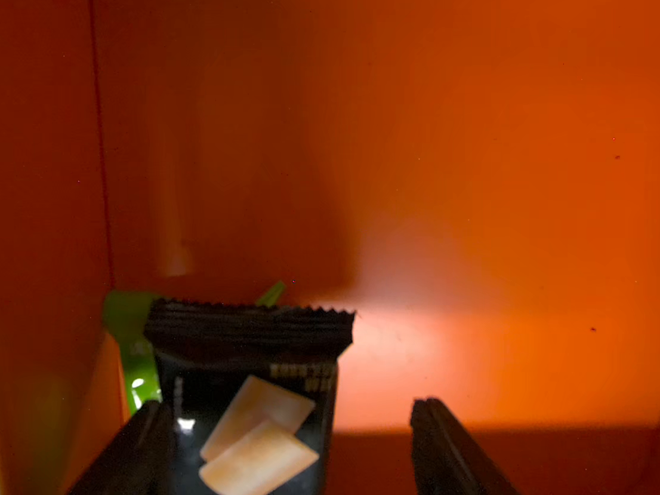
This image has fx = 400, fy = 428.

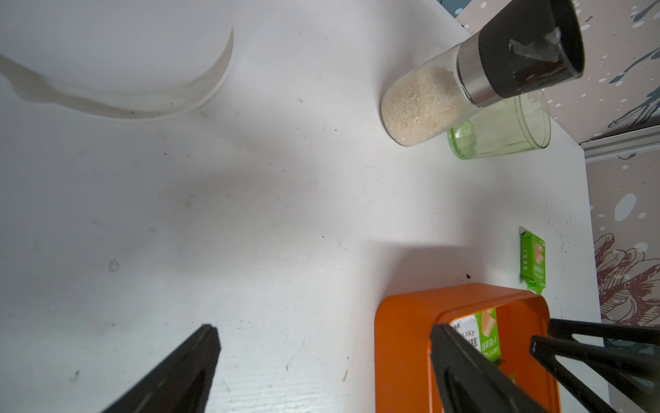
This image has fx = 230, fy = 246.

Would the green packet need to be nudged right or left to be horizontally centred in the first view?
right
